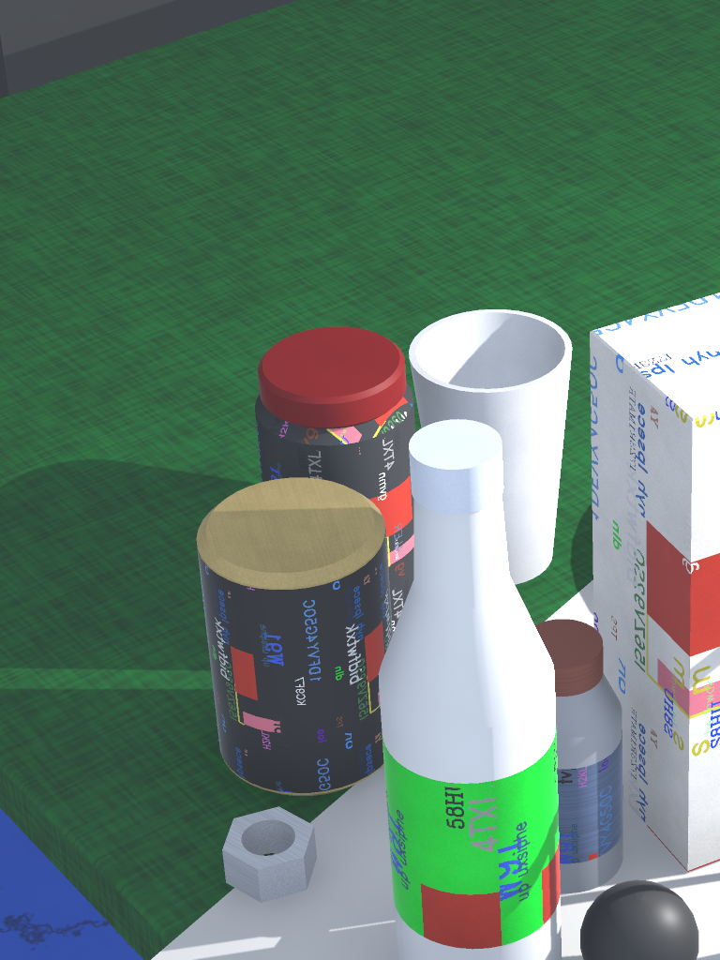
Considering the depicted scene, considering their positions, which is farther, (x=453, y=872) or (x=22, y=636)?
(x=22, y=636)

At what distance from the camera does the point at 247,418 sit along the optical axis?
1315 millimetres

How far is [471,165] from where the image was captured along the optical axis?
1.531 metres

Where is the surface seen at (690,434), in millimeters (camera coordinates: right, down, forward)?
(113, -16, 911)

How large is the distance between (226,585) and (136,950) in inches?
5.88

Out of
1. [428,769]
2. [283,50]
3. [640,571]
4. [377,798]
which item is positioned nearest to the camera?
[428,769]

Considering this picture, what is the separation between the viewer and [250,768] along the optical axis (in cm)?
106.7

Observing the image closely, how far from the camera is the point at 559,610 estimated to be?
116.6 cm

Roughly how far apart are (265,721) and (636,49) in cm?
73.3

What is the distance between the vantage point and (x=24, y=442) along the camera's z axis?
130.9cm

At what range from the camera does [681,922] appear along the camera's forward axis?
94.5cm

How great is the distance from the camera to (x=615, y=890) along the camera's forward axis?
95.5cm

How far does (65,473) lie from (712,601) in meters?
0.427

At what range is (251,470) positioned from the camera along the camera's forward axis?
1.275 metres

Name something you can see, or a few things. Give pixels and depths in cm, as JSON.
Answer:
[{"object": "bottle", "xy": [469, 724], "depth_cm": 88.0}, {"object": "cup", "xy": [511, 412], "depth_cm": 112.4}]

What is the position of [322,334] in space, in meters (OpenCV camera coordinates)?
(-0.016, -0.061, 1.110)

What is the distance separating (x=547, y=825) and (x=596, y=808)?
7.7 centimetres

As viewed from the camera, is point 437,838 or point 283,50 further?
point 283,50
